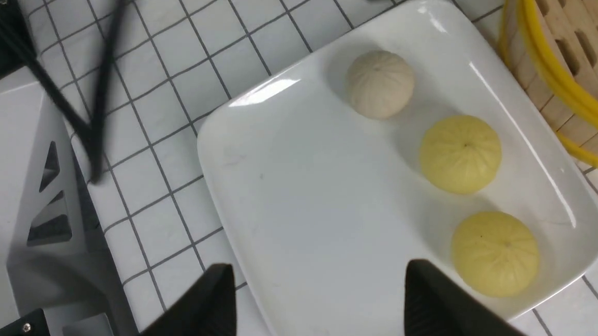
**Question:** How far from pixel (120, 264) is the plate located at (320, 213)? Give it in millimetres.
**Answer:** The Euclidean distance from the plate located at (320, 213) to pixel (120, 264) measures 181 millimeters.

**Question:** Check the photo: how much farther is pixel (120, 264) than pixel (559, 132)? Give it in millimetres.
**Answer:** Relative to the camera, pixel (120, 264) is deeper than pixel (559, 132) by 65 millimeters.

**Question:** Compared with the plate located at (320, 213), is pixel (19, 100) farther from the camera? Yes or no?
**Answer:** yes

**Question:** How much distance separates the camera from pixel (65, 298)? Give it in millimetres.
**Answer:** Looking through the camera, pixel (65, 298) is about 563 millimeters away.

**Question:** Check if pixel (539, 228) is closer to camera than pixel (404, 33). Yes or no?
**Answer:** yes

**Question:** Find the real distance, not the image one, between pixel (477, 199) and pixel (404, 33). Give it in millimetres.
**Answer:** As the crow flies, pixel (477, 199) to pixel (404, 33) is 147 millimeters.

